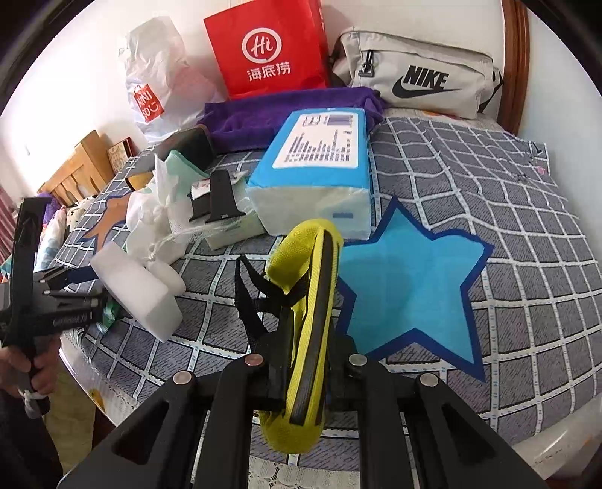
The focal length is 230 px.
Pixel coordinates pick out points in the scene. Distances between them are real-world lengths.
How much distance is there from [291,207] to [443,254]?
0.12 m

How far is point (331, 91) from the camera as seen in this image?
1.229 ft

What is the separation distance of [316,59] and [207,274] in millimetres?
445

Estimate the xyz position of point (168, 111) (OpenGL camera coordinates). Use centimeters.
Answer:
(-31.1, 32.7, -38.1)

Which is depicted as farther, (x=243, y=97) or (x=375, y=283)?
(x=243, y=97)

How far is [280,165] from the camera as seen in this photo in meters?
0.17

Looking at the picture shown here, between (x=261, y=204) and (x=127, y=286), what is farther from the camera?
(x=261, y=204)

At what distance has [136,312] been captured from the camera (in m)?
0.12

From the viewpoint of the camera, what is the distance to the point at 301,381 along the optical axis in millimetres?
69

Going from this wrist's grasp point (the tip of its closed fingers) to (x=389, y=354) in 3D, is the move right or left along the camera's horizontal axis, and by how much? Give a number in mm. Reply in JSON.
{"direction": "right", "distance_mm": 49}

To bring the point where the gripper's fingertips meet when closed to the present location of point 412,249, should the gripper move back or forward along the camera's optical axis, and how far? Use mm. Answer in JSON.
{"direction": "forward", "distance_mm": 38}

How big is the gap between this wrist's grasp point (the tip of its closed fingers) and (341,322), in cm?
2.8

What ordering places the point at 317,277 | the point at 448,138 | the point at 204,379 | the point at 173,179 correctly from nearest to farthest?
the point at 204,379, the point at 317,277, the point at 173,179, the point at 448,138

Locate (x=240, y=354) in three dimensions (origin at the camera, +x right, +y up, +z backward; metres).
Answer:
(-0.044, -0.066, -0.143)

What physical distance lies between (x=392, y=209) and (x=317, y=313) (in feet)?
0.50

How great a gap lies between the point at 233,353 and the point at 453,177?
26.4 centimetres

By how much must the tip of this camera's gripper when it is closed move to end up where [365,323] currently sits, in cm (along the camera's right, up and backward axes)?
(3.7, -0.6, -1.1)

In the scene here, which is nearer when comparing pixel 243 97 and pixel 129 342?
pixel 129 342

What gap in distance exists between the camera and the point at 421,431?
0.05 meters

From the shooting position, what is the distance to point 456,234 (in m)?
0.16

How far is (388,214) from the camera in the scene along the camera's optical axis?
0.20 metres

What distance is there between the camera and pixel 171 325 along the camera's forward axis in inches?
5.62

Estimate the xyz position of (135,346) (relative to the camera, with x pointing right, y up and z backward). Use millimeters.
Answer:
(-151, -80, -153)

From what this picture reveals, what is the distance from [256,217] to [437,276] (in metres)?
0.15

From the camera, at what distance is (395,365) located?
11.9 centimetres

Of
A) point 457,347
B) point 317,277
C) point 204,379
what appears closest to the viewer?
point 204,379

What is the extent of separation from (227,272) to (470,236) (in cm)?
20.3
